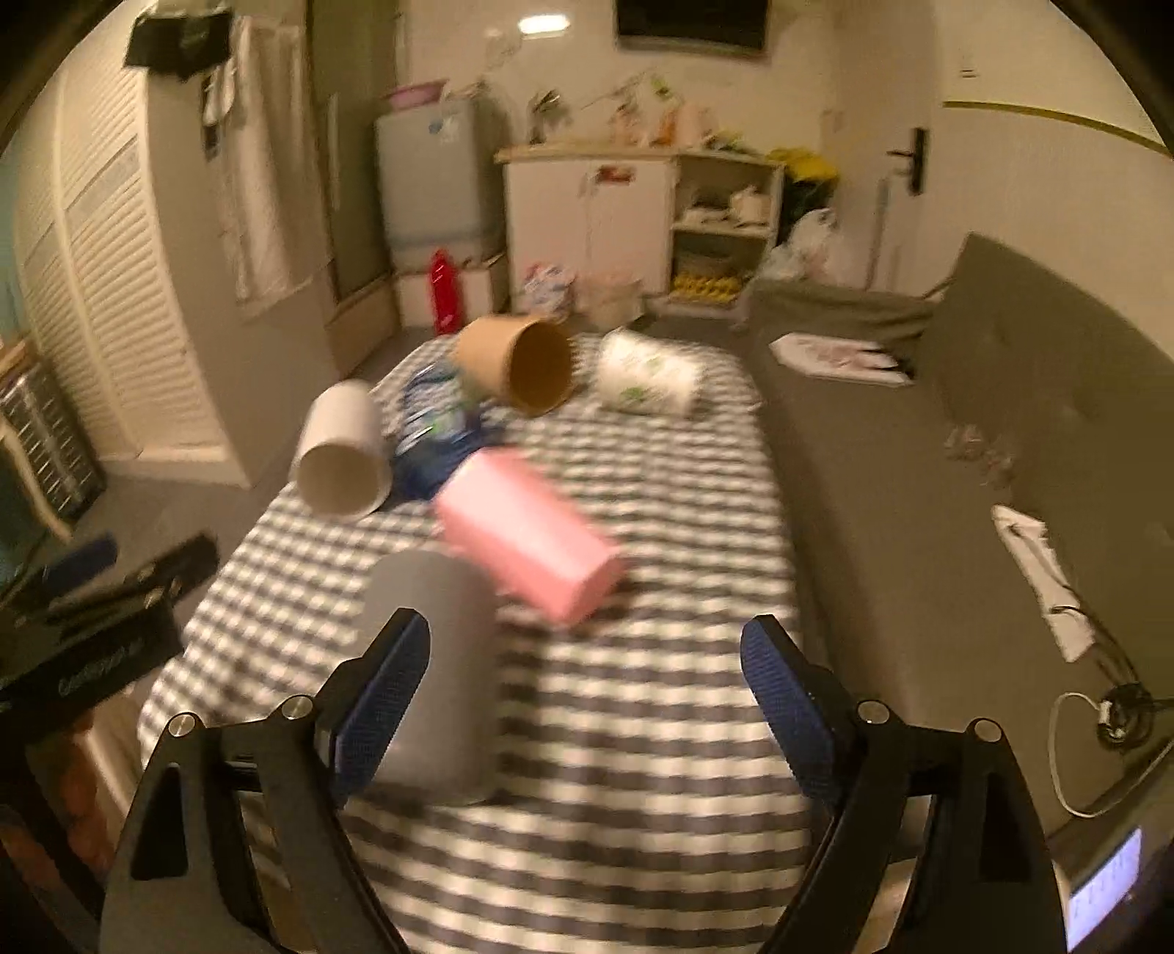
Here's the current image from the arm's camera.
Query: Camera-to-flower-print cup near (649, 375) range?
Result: 0.365 m
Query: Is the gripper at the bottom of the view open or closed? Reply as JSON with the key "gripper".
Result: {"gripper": "open"}
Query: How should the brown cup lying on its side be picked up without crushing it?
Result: Grip its sides gently
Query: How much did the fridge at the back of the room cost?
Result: I can't tell the fridge's price from a photo.
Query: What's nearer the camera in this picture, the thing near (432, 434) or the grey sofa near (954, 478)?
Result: the thing near (432, 434)
